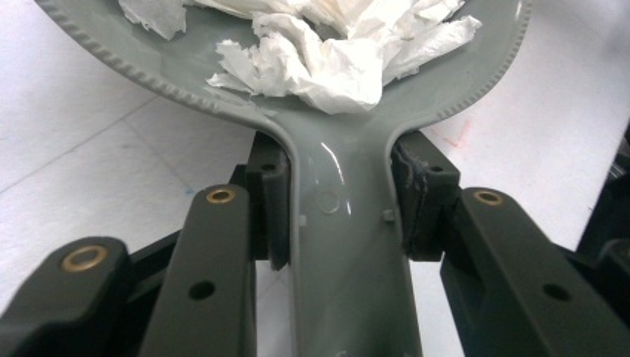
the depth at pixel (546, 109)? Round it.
21 centimetres
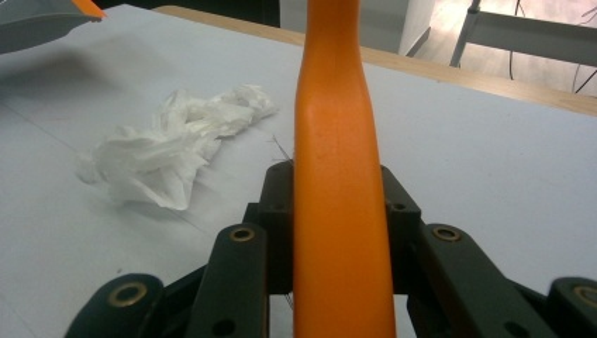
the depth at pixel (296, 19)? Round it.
168 centimetres
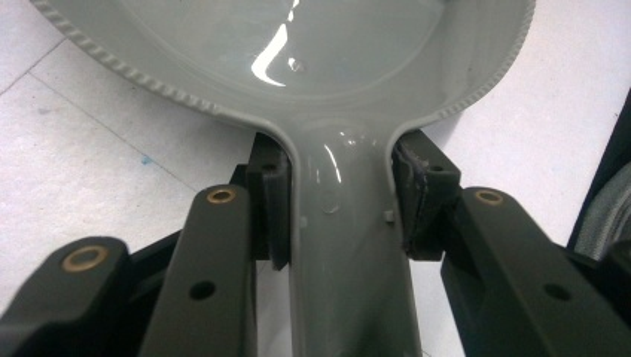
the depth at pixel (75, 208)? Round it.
9 centimetres
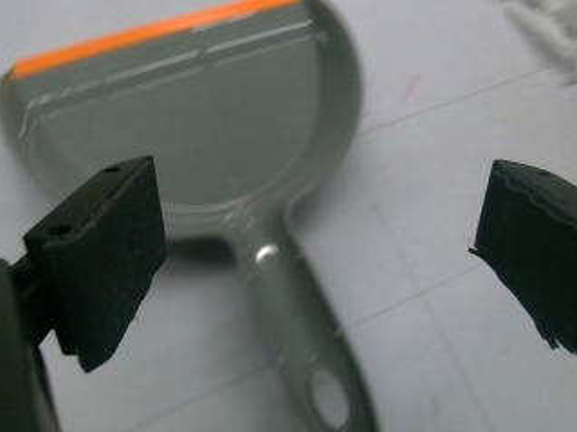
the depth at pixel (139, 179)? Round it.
9 centimetres
